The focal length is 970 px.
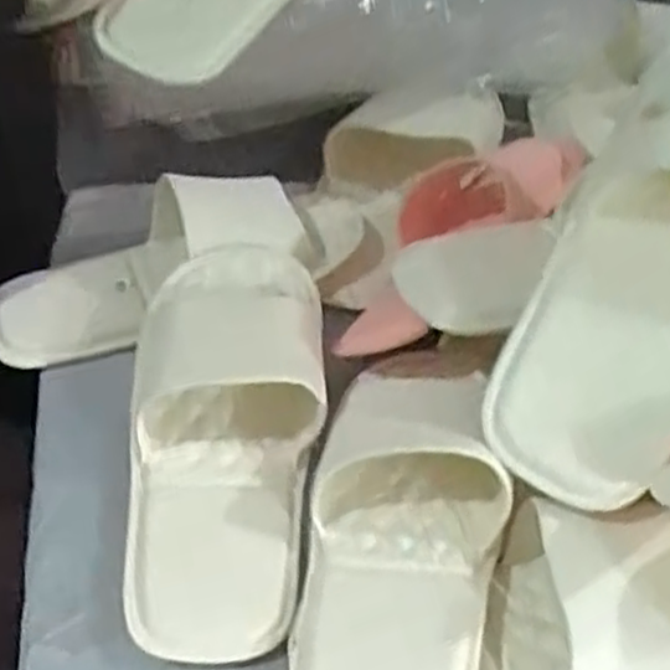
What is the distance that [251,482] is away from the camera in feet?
1.646

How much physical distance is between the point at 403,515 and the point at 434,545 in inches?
0.90

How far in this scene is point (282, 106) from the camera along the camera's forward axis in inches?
29.35

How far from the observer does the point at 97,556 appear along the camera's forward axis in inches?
19.08

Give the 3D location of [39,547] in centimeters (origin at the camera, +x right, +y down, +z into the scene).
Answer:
(-14.7, 10.6, 49.2)

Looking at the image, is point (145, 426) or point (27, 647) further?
point (145, 426)

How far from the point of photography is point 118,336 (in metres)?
0.585

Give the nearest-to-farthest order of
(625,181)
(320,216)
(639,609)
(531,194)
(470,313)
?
(639,609)
(625,181)
(470,313)
(531,194)
(320,216)

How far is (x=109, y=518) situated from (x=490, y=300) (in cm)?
22.6

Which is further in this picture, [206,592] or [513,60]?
[513,60]

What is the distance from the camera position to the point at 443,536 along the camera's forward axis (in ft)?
1.543

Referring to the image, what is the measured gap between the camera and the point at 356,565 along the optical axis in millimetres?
455

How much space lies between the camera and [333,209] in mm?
657

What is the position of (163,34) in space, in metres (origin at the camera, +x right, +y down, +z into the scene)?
(-0.121, -0.213, 0.704)

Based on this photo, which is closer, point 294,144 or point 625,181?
point 625,181

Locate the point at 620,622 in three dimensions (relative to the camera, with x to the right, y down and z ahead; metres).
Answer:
(0.124, 0.125, 0.411)

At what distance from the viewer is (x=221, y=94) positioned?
0.731 m

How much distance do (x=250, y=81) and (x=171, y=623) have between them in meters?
0.423

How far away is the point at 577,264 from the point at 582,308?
0.021 meters

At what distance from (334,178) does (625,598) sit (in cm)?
37.1

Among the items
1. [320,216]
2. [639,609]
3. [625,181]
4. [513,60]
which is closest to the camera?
[639,609]

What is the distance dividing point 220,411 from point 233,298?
63mm

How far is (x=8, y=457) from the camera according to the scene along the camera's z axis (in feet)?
3.866
